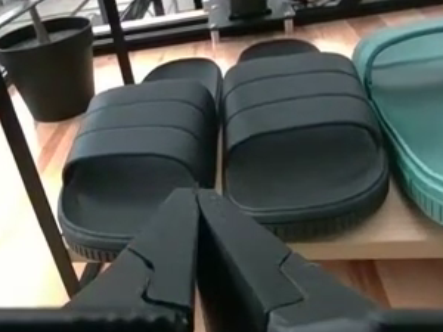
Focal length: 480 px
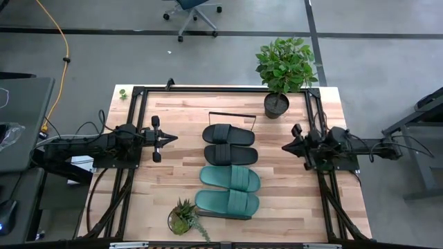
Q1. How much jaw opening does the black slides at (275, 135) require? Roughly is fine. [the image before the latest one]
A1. 9 cm.

